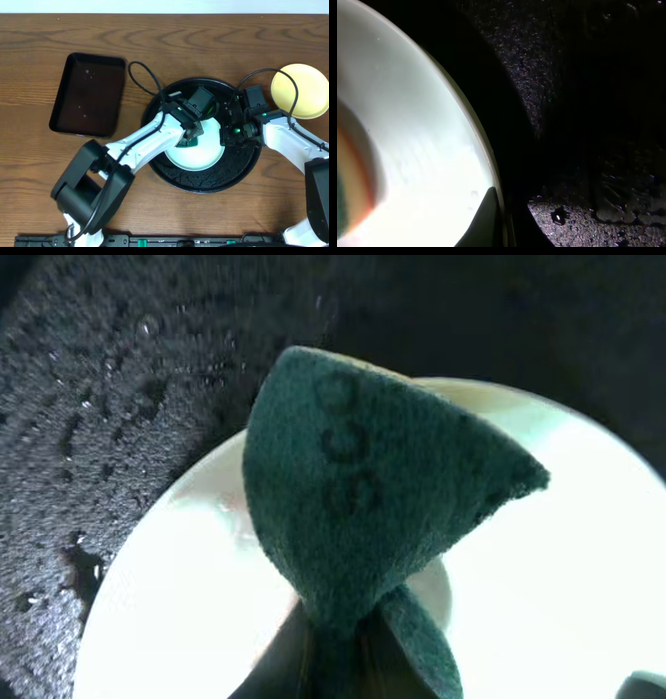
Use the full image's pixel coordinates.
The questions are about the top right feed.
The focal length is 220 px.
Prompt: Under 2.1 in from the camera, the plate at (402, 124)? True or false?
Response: false

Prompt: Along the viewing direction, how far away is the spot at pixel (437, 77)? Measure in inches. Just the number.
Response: 3.6

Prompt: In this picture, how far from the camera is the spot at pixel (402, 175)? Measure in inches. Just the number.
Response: 4.4

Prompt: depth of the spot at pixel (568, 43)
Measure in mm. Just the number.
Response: 77

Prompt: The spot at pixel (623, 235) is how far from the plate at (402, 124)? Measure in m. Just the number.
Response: 0.105

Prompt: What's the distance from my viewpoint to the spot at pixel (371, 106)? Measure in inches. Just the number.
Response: 4.2

